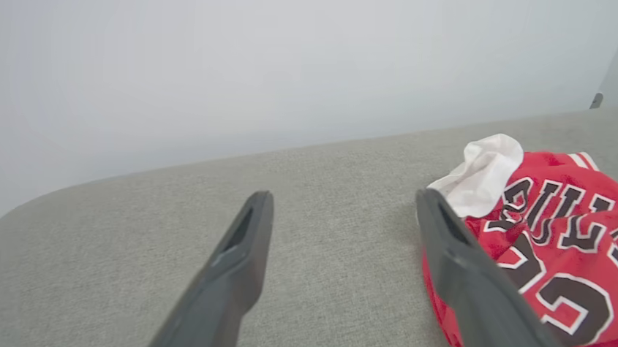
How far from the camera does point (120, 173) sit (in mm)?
575

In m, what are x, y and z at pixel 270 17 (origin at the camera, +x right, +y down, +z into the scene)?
(-0.052, -0.208, 0.473)

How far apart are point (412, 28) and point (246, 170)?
32.9 cm

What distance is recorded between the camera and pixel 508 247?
0.224 m

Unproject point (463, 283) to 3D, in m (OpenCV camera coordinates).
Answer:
(0.031, 0.023, 0.072)

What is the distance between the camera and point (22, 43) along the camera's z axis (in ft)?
1.446

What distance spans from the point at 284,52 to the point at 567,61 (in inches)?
21.34

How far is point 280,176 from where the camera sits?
1.327ft

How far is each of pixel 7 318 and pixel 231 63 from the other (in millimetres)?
355

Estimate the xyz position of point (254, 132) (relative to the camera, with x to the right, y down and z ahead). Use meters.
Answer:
(-0.085, -0.064, 0.573)

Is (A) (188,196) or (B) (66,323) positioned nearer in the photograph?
(B) (66,323)

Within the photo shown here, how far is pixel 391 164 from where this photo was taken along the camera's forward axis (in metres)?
0.404

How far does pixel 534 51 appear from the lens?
0.591m

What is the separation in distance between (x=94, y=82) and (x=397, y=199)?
415 millimetres

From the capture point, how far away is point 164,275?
0.317 m

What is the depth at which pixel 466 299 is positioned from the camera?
71 millimetres

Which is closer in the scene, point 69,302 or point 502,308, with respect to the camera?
point 502,308

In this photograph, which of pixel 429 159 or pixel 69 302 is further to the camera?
pixel 429 159

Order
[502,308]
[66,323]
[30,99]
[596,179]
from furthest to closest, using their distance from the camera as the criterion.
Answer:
[30,99] → [66,323] → [596,179] → [502,308]

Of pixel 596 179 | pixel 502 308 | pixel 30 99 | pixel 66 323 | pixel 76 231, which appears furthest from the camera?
pixel 30 99

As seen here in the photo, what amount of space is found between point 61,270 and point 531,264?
1.226 ft

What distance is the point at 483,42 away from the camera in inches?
21.97

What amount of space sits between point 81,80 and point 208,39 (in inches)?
6.72
